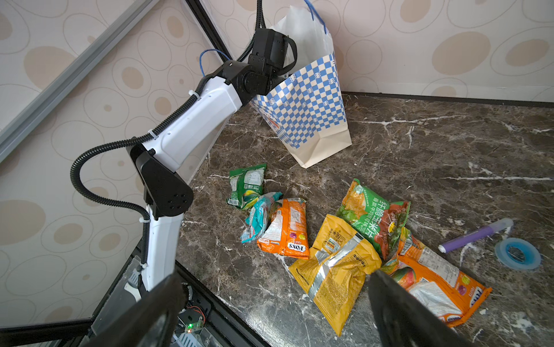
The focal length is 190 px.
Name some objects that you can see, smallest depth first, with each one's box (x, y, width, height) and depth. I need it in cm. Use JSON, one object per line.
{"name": "orange snack bag", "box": [381, 227, 111, 100], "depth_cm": 32.9}
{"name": "purple marker", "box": [438, 218, 75, 35], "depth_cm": 37.8}
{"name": "yellow snack bag", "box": [289, 215, 92, 121], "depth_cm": 39.6}
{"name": "green snack bag", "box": [336, 179, 74, 81], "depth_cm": 42.4}
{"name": "orange snack bag", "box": [257, 198, 53, 61], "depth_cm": 47.2}
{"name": "blue snack bag", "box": [241, 192, 41, 51], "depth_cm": 47.9}
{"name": "green snack bag", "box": [227, 164, 40, 46], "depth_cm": 60.6}

